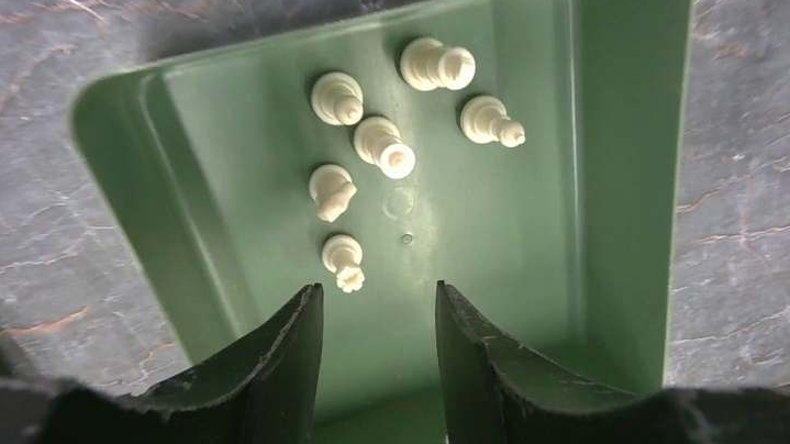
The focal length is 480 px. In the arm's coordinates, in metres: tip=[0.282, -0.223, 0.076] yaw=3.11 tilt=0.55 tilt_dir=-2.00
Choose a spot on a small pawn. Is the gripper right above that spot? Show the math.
Small pawn: at (488, 126)
Going straight down, the gripper lands at: (345, 223)
Offset right in the picture ≈ 0.056 m
Offset up in the picture ≈ 0.043 m
Picture right, in the arm's axes = (cos(yaw), sin(yaw)) = (cos(3.11), sin(3.11)) = (-1.000, 0.032)
Picture up, in the arm's axes = (-sin(yaw), cos(yaw)) = (-0.032, -1.000)
Move = offset right × picture right + offset up × picture up = 0.056 × (-1.000, 0.032) + 0.043 × (-0.032, -1.000) = (-0.057, -0.041) m
Goal = tip + move = (0.282, -0.223) + (-0.057, -0.041) = (0.225, -0.264) m
Distance to move = √((-0.057)² + (-0.041)²) = 0.070 m
Lined up (within 0.02 m)? 0.070 ≥ 0.02, so no
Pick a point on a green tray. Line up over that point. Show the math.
Green tray: at (533, 220)
Going straight down, the gripper lands at: (345, 223)
Offset right in the picture ≈ 0.093 m
Offset up in the picture ≈ -0.007 m
Picture right, in the arm's axes = (cos(yaw), sin(yaw)) = (cos(3.11), sin(3.11)) = (-1.000, 0.032)
Picture up, in the arm's axes = (-sin(yaw), cos(yaw)) = (-0.032, -1.000)
Move = offset right × picture right + offset up × picture up = 0.093 × (-1.000, 0.032) + (-0.007) × (-0.032, -1.000) = (-0.093, 0.010) m
Goal = tip + move = (0.282, -0.223) + (-0.093, 0.010) = (0.189, -0.213) m
Distance to move = √((-0.093)² + 0.010²) = 0.094 m
Lined up to begin with (within 0.02 m)? 0.094 ≥ 0.02, so no
